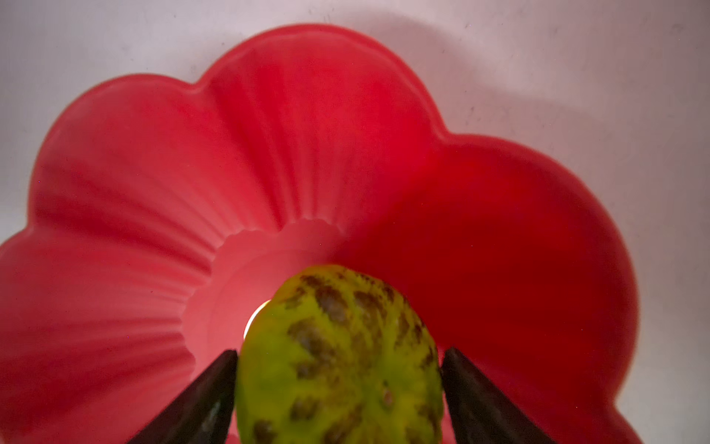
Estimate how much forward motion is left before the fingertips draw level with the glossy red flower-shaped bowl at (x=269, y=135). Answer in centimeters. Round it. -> The glossy red flower-shaped bowl at (x=269, y=135) is 5 centimeters ahead.
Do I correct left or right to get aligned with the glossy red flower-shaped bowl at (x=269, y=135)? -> The answer is left.
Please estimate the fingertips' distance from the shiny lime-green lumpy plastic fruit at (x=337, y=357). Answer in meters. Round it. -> That's about 0.03 meters.
